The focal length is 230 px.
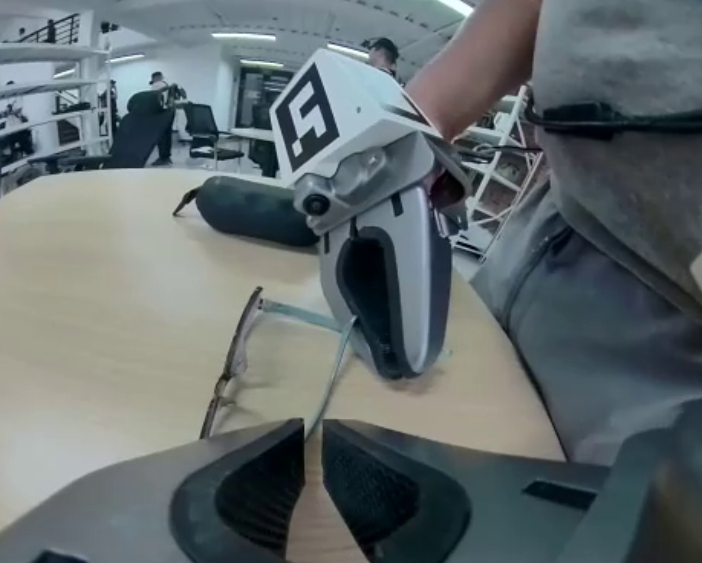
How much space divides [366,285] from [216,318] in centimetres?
11.8

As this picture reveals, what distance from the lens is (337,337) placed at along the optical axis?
182 mm

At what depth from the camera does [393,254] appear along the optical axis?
132 millimetres

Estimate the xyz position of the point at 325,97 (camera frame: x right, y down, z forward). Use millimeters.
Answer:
(-11, -106, 115)

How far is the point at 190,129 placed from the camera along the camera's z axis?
1966 millimetres

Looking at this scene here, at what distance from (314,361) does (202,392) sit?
0.078 m

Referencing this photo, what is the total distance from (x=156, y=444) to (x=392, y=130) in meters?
0.211

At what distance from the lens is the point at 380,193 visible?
5.39 inches

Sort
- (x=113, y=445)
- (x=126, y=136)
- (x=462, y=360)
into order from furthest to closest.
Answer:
(x=126, y=136), (x=462, y=360), (x=113, y=445)

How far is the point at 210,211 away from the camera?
0.226 m

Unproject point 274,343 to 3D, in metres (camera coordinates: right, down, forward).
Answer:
(-0.055, 0.045, 0.157)

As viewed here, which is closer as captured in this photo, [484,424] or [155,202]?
[484,424]

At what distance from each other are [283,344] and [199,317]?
0.071 m

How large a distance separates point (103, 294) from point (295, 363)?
0.589 ft

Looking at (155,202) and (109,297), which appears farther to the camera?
(155,202)

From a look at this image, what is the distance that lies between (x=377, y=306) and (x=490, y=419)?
13.7cm

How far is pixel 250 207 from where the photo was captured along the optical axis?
232 millimetres

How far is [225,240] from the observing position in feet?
0.806

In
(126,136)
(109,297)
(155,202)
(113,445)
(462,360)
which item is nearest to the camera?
(113,445)

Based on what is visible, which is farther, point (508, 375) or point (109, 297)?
point (508, 375)

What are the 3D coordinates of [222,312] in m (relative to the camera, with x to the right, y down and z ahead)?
(-0.101, 0.024, 0.164)

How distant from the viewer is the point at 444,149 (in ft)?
0.444

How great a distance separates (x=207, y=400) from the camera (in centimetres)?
10.8
